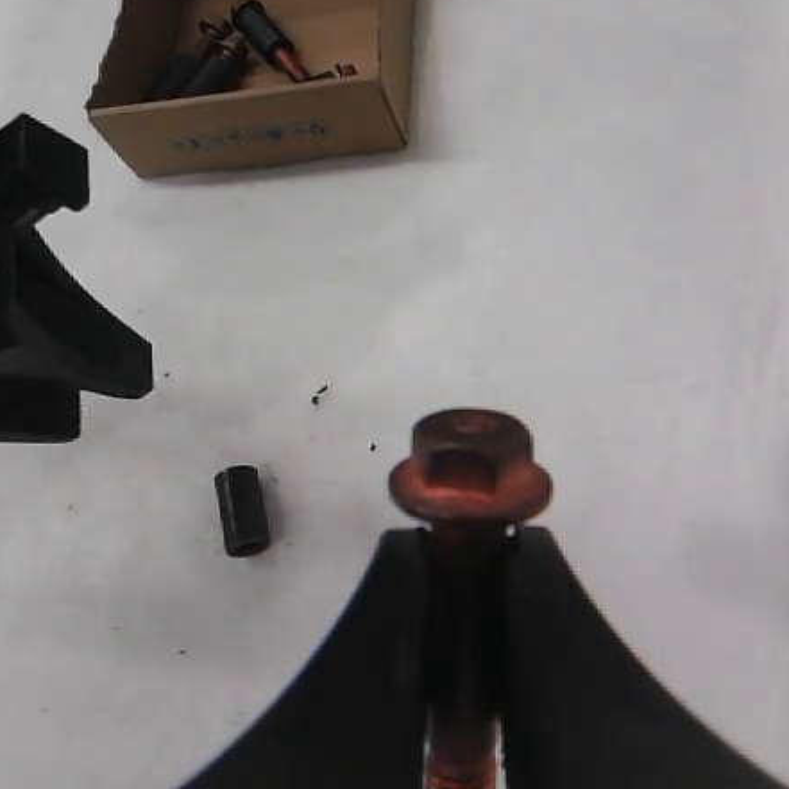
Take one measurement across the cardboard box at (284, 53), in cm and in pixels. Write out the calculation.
Real span: about 15.2 cm
Opposite edges: (106, 53), (412, 53)
Span in the image = 412 - 106 = 306 px
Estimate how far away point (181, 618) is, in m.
0.35
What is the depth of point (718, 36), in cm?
43.6
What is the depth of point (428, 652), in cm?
8.9
